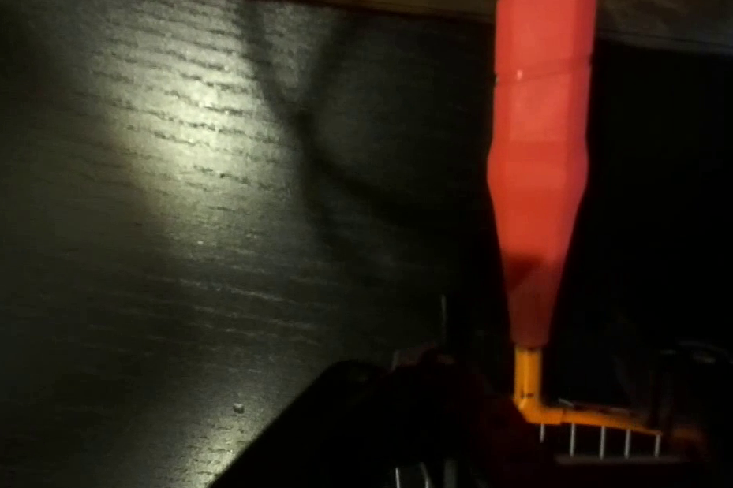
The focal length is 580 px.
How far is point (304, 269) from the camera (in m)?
0.19
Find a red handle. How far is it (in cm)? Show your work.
Location: (537, 169)
Opposite edges: (489, 155), (587, 160)
Apparent size = √((587 - 489)² + (160 - 155)²) = 98 px
Physical size ≈ 2.5 cm
Distance from the camera = focal length · physical size / apparent size = 580 · 2.5 / 98 = 14.8 cm
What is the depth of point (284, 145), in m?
0.17
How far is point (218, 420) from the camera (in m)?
0.21
